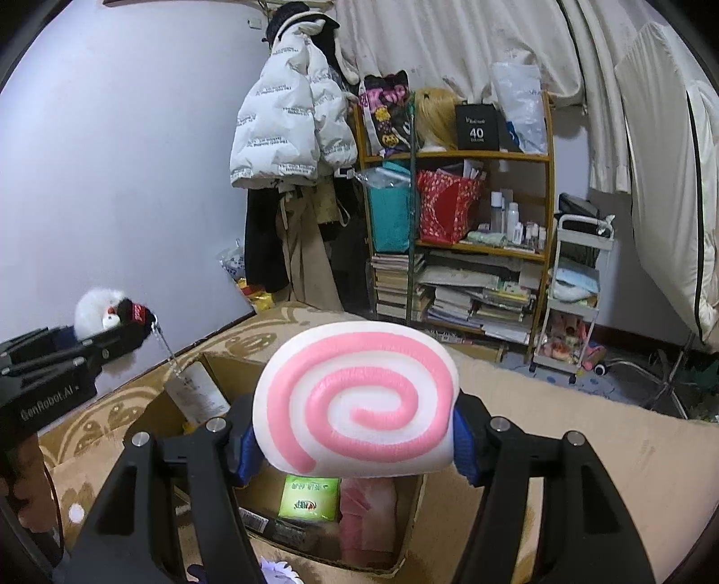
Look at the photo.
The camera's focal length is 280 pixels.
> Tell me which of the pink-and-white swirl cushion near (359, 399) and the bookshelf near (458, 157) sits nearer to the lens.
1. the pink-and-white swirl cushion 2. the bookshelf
1. the pink-and-white swirl cushion
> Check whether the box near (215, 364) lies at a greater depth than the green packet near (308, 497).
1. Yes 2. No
1. Yes
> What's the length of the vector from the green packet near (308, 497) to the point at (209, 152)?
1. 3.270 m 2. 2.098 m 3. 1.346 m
3. 1.346 m
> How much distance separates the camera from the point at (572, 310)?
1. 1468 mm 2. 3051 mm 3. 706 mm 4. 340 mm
3. 706 mm
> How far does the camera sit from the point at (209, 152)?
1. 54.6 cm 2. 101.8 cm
2. 101.8 cm
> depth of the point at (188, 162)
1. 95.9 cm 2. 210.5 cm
1. 95.9 cm
